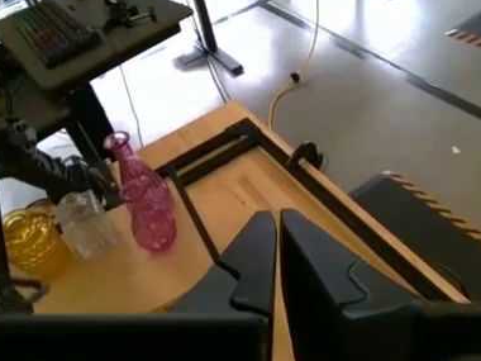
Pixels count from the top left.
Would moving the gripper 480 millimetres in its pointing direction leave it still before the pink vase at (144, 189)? No
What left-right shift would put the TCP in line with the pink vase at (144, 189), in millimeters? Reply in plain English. It comes to 124 millimetres left.
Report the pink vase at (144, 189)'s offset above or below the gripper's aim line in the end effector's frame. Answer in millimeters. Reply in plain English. It's 162 millimetres down in the gripper's frame.
